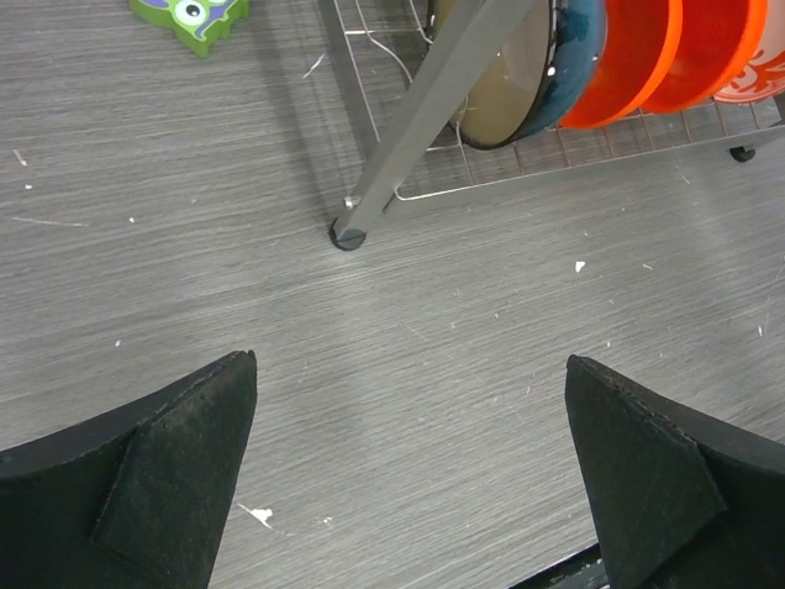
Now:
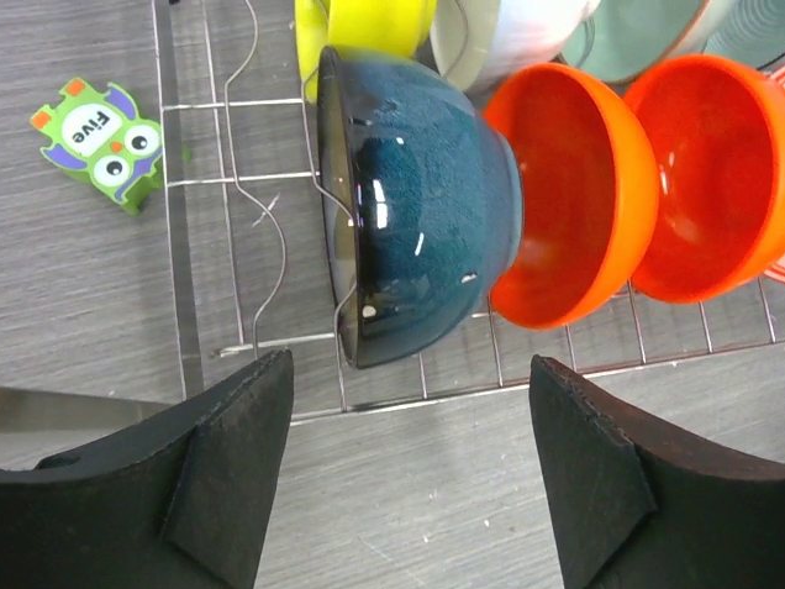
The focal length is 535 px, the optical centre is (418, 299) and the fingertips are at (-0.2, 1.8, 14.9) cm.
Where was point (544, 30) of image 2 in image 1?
out of view
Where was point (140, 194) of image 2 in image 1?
[214, 36]
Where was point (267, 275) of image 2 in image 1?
[318, 117]
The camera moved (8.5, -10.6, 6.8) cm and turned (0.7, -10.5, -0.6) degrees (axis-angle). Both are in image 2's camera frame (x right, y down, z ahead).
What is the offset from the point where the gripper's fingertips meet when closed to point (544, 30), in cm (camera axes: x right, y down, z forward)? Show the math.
Same point in image 1: out of view, so can't triangulate
Depth ≈ 22.6 cm
Right of the camera ≈ 5.4 cm
Down from the camera ≈ -11.5 cm
From the fingertips = (right, down, depth) - fingertips = (5.4, -11.5, 22.6) - (-0.2, 1.8, 14.9) = (5.6, -13.3, 7.7) cm
Between the fingers? no
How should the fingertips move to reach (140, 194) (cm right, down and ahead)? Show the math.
Same point in image 1: (214, 36)
Lens distortion: small
Without the rotation = (214, 36) rotated by (-0.7, 10.5, 0.6) degrees = (323, 55)
Parallax in x = 323 - 140 = 183 px
Pixels from centre = 323 - 418 = -95 px
Depth = (focal length × move right - pixels from centre × move ahead) / parallax = (535 × 8.5 - (-95) × 6.8) / 183 = (4547.5 - (-646)) / 183 = 5193.5 / 183 = 28.4 cm
Right of the camera = (x - centre x) × depth / focal length = (140 - 418) × 28.4 / 535 = -14.8 cm
Down from the camera = (y - centre y) × depth / focal length = (194 - 299) × 28.4 / 535 = -5.6 cm
From the fingertips = (right, down, depth) - fingertips = (-14.8, -5.6, 28.4) - (-0.2, 1.8, 14.9) = (-14.6, -7.4, 13.5) cm
Between the fingers? no
